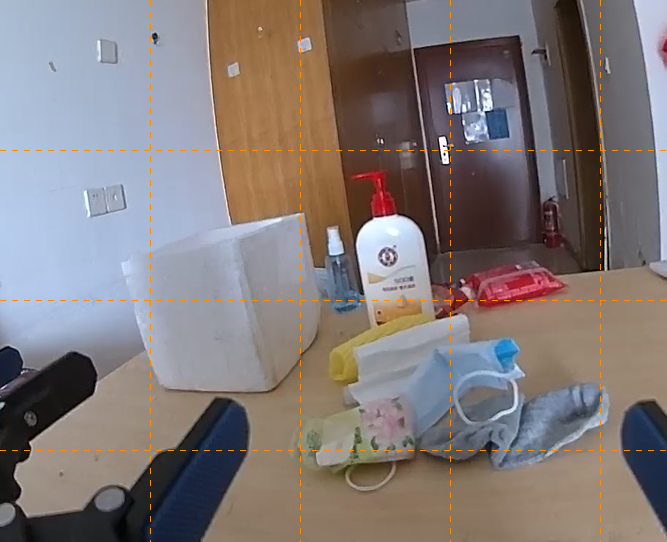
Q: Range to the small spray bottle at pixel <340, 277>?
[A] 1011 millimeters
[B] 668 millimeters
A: B
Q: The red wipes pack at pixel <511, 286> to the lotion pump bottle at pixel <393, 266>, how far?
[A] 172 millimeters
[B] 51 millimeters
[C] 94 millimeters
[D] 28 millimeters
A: A
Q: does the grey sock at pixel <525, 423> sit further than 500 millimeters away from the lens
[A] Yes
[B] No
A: B
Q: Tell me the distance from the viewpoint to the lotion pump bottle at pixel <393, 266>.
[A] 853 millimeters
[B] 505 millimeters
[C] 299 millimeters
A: B
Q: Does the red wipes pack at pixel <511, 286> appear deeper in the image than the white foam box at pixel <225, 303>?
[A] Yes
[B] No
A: A
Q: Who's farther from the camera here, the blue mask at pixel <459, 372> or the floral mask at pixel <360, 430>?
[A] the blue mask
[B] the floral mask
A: A
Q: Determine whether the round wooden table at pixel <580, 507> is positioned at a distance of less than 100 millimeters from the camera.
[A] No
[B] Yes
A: A
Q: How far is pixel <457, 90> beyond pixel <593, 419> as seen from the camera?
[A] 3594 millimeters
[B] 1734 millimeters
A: A
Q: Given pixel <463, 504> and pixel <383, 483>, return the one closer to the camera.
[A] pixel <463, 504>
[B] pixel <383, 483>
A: A
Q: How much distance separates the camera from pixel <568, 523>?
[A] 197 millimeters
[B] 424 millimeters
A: A
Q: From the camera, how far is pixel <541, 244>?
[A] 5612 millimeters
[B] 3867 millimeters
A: B
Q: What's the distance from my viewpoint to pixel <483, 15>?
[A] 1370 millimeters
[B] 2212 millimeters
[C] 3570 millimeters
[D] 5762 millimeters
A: C
